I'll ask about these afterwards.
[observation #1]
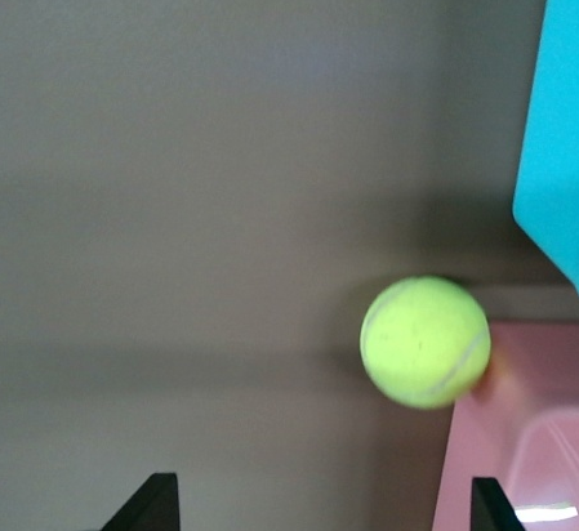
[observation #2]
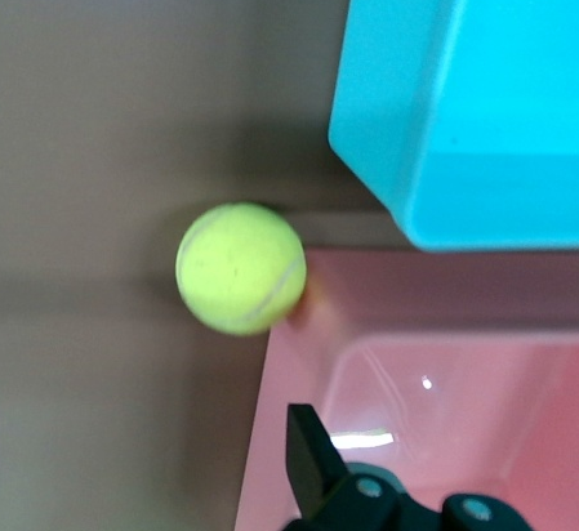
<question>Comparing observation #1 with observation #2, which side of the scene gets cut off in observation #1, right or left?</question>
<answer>Right</answer>
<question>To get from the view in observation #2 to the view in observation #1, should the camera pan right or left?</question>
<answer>Left</answer>
